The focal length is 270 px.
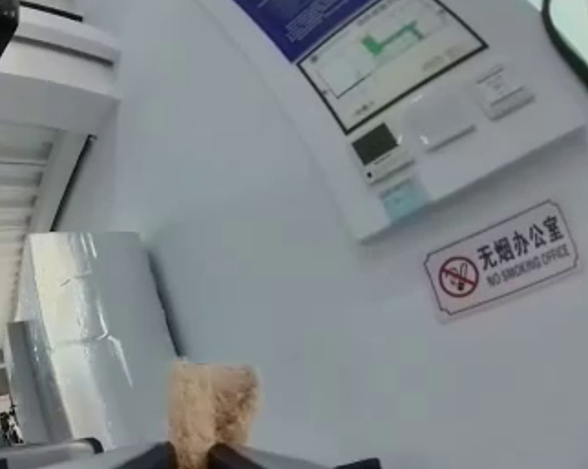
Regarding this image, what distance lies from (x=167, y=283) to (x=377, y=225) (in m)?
0.647

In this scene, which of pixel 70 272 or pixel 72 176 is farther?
pixel 72 176

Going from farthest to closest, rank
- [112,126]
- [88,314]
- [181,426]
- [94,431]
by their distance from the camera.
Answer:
[112,126] → [88,314] → [94,431] → [181,426]

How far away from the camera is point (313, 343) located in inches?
22.52

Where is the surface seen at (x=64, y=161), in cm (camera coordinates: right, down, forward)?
(-122.8, -49.7, 122.6)

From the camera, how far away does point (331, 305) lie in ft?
1.867

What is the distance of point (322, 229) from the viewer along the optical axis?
23.50 inches

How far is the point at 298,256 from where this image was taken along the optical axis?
61.5cm

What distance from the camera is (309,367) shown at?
1.860 feet

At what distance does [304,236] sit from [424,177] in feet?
0.842

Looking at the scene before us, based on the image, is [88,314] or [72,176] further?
[72,176]

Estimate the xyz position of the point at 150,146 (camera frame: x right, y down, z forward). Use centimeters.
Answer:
(-48.9, -34.1, 91.6)

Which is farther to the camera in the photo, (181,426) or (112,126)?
(112,126)

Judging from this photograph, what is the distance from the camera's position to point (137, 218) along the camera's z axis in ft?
3.036

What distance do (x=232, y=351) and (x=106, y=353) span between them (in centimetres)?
33.8

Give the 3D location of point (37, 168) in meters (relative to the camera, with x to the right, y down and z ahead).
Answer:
(-1.586, -0.546, 1.317)

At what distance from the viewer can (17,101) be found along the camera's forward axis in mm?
744

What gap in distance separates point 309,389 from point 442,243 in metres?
0.389

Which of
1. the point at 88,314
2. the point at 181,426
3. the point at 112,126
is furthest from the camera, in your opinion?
the point at 112,126

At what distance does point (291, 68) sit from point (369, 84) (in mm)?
186

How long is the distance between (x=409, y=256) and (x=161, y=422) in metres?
0.706

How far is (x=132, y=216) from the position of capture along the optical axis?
3.104 ft

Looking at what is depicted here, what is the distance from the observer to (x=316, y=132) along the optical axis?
57.7cm
